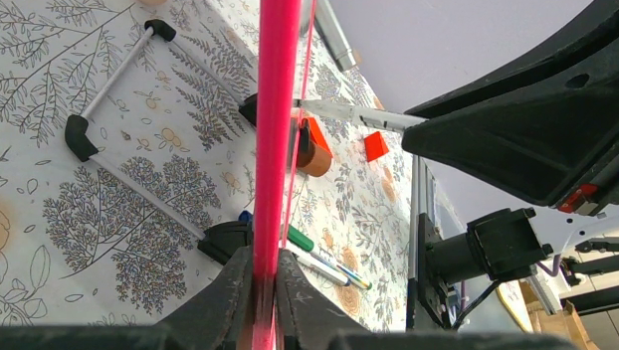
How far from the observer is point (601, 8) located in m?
0.214

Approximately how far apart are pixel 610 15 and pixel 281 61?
199 mm

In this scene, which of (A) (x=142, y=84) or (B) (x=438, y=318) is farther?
(B) (x=438, y=318)

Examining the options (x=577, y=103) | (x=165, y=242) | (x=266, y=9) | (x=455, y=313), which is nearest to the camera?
(x=266, y=9)

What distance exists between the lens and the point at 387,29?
78.7cm

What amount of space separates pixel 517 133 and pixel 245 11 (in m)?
0.357

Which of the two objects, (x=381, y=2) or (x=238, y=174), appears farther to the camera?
(x=381, y=2)

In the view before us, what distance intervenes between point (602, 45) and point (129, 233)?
0.817 ft

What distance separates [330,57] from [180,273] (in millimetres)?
512

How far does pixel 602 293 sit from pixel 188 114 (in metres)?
3.628

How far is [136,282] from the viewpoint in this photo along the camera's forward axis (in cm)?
21.4

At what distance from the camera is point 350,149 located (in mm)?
573

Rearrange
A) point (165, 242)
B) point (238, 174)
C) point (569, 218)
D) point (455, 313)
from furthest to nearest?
point (455, 313)
point (569, 218)
point (238, 174)
point (165, 242)

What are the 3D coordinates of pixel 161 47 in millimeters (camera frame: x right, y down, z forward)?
(-113, -97, 323)

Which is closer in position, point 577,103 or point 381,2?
point 577,103

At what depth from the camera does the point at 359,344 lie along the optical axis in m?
0.033

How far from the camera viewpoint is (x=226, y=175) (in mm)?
322

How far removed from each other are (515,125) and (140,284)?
203 mm

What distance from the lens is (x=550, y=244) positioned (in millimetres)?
527

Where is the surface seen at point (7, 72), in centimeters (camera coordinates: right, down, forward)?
(-15.2, -5.2, 20.4)

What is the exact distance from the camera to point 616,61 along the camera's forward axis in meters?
0.191

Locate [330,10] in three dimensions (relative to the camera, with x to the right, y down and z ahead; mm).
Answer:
(31, -254, 686)

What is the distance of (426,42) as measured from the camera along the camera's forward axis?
2.589 ft
